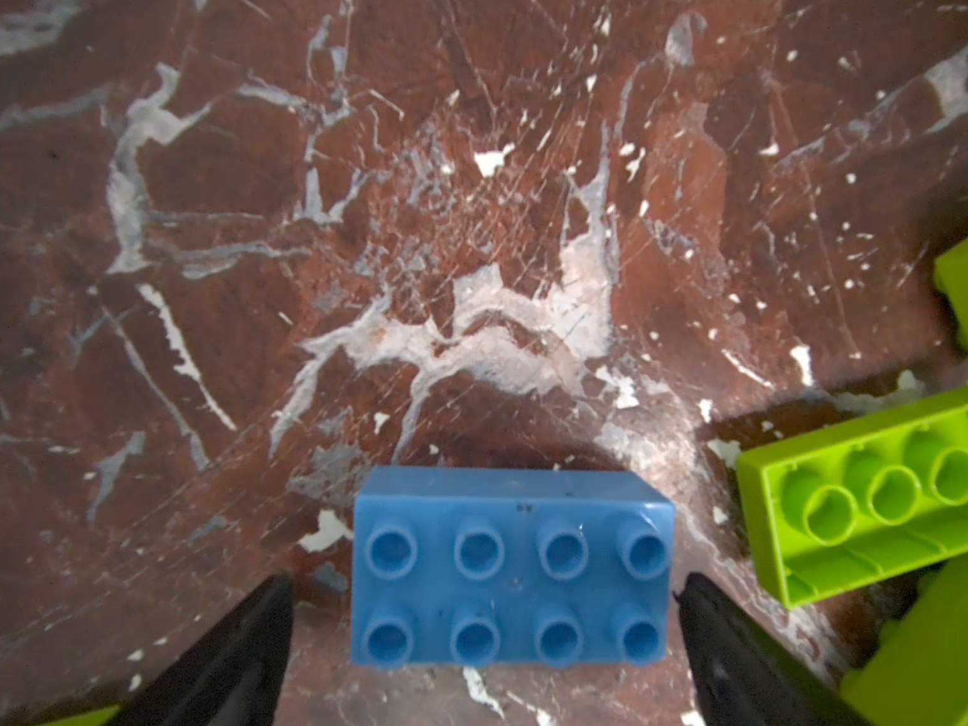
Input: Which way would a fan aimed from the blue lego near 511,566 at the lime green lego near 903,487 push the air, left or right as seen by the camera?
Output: Right
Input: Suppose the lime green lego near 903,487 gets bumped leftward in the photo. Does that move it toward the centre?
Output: Yes
